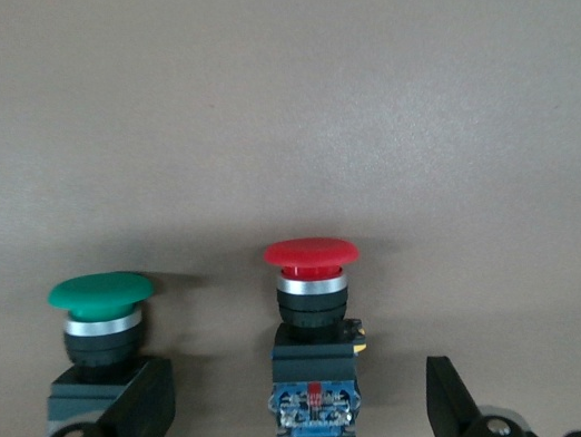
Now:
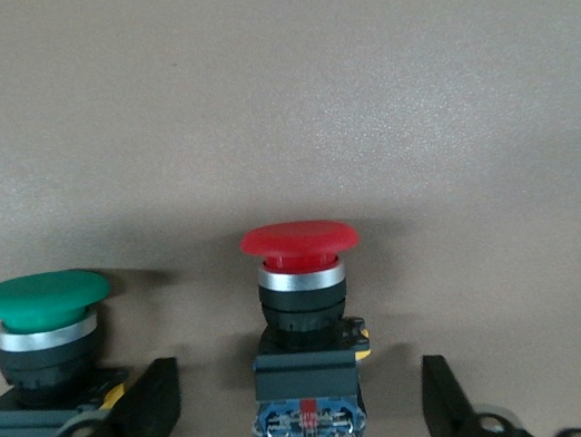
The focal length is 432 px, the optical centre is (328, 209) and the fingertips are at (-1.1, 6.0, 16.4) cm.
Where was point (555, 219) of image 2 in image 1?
[522, 242]
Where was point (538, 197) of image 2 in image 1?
[507, 224]
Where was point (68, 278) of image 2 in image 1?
[119, 278]
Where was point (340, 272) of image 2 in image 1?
[343, 281]
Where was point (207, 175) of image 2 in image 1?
[235, 197]
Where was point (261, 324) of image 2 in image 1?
[277, 321]
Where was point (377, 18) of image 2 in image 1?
[379, 71]
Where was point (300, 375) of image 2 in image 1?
[308, 362]
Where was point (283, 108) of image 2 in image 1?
[299, 144]
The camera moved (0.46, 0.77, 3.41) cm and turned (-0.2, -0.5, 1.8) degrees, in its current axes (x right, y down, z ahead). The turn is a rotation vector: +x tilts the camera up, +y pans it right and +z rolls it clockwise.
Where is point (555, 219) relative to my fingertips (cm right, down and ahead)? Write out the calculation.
Same point in image 1: (522, 242)
Lens distortion: small
Without the rotation = (522, 242) rotated by (0.2, 0.5, -1.8) degrees = (527, 234)
Shift in x = 527 − 555 = -28 px
Pixels from centre = 527 − 328 = 199 px
Depth = (focal length × move right − pixels from centre × move ahead) / shift = (432 × 0.46 − 199 × 3.41) / (-28) = (198.72 − 678.59) / (-28) = -479.87 / (-28) = 17.1 cm
Right of the camera = (x − centre x) × depth / focal length = (555 − 328) × 17.1 / 432 = 9.0 cm
Down from the camera = (y − centre y) × depth / focal length = (219 − 209) × 17.1 / 432 = 0.4 cm
From the fingertips = (right, down, depth) − fingertips = (9.0, 0.4, 17.1) − (-1.1, 6.0, 16.4) = (10.1, -5.6, 0.7) cm
Between the fingers? no
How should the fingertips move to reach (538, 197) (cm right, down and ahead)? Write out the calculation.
Same point in image 1: (507, 224)
Lens distortion: small
Without the rotation = (507, 224) rotated by (0.2, 0.5, -1.8) degrees = (512, 217)
Shift in x = 512 − 538 = -26 px
Pixels from centre = 512 − 328 = 184 px
Depth = (focal length × move right − pixels from centre × move ahead) / shift = (432 × 0.46 − 184 × 3.41) / (-26) = (198.72 − 627.44) / (-26) = -428.72 / (-26) = 16.5 cm
Right of the camera = (x − centre x) × depth / focal length = (538 − 328) × 16.5 / 432 = 8.0 cm
Down from the camera = (y − centre y) × depth / focal length = (197 − 209) × 16.5 / 432 = -0.5 cm
From the fingertips = (right, down, depth) − fingertips = (8.0, -0.5, 16.5) − (-1.1, 6.0, 16.4) = (9.1, -6.5, 0.1) cm
Between the fingers? no
